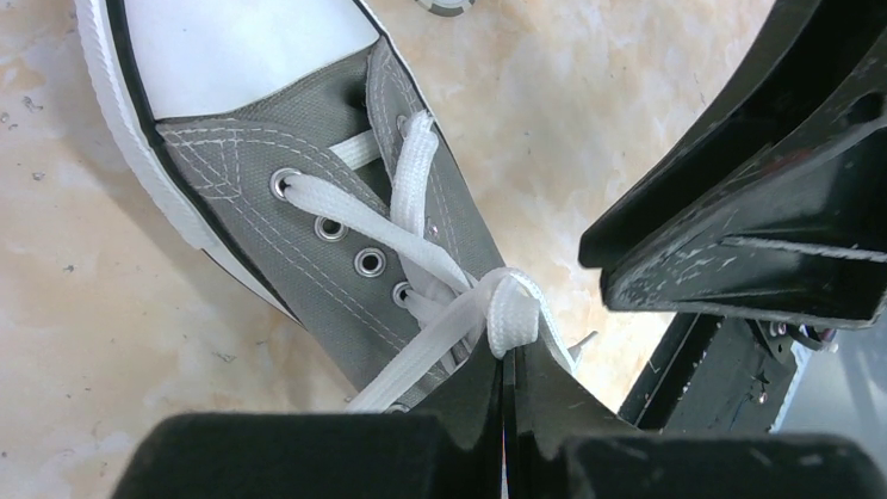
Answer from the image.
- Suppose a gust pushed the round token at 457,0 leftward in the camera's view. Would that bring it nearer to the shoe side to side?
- Yes
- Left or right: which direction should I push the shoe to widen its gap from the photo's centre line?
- Left
